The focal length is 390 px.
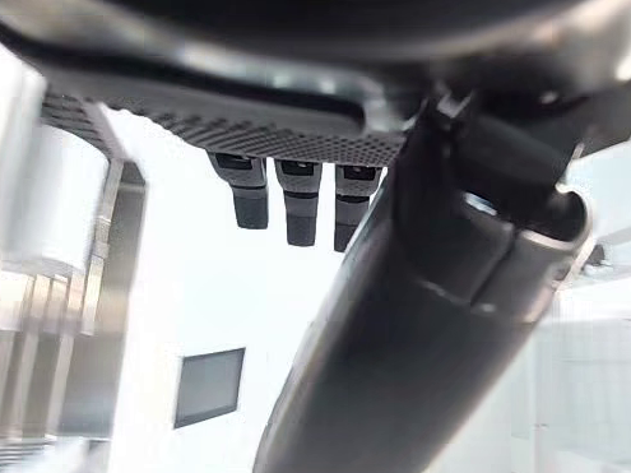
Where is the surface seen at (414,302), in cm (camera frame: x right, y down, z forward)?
(1.5, 1.0, 5.7)

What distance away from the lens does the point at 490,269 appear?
53 mm

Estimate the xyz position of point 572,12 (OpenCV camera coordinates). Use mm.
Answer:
(28, -24, 40)

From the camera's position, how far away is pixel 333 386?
6.5 cm

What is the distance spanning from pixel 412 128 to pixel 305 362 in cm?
4.3

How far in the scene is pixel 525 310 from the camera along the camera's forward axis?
0.184ft

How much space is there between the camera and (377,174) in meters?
0.117

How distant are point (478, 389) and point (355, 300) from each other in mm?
28

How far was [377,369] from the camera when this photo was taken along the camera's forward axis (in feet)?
0.204

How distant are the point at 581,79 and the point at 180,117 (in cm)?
5.9

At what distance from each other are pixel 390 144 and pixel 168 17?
0.041 metres

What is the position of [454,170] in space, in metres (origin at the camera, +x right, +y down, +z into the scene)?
(0.020, -0.009, 0.053)

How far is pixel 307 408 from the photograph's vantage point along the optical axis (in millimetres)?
68

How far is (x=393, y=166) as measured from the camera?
62mm

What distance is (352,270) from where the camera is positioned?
0.203 feet

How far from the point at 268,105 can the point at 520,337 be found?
5.2 centimetres

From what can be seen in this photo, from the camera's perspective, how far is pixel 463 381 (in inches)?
2.41

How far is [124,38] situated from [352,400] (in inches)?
2.40
